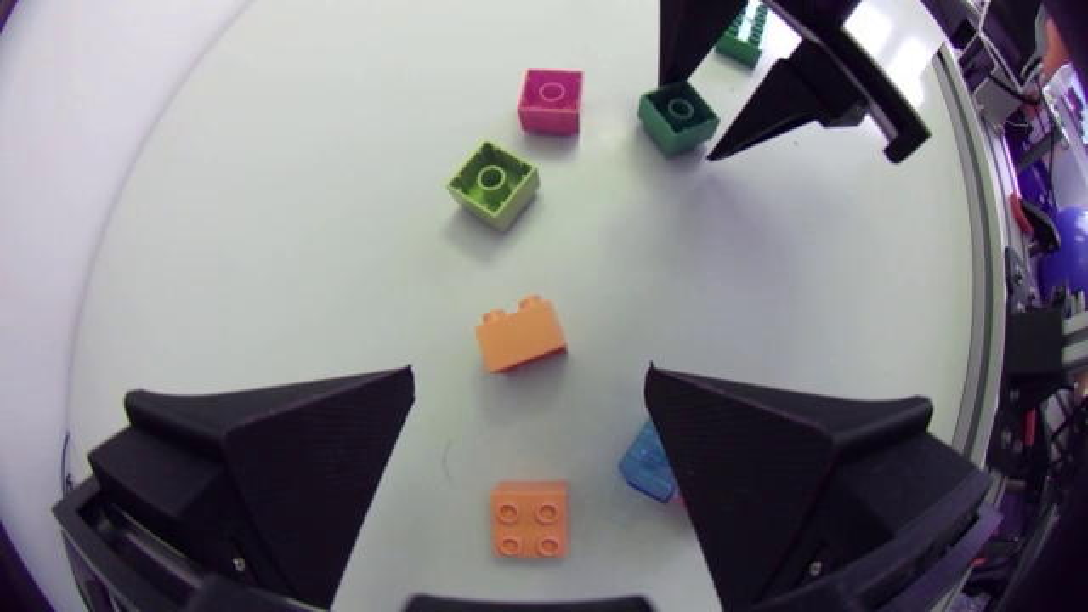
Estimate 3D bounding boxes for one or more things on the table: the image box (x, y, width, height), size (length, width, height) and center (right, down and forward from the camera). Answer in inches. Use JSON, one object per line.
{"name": "lime green toy brick", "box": [447, 143, 94, 88], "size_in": [1.4, 1.4, 0.9], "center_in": [-0.9, -2.2, 7.1]}
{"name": "pink toy brick", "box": [518, 70, 65, 64], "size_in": [1.3, 1.2, 0.9], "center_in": [0.2, -4.2, 7.4]}

